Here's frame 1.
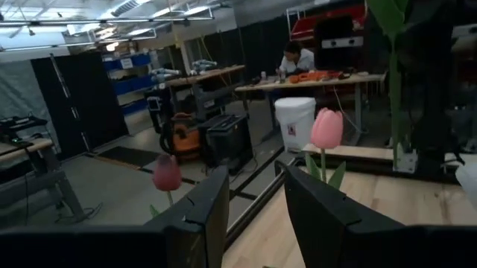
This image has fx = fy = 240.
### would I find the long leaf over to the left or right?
right

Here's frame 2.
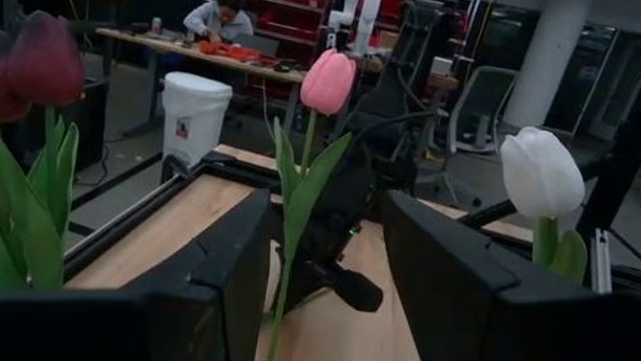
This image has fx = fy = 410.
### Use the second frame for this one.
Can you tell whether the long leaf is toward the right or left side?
left

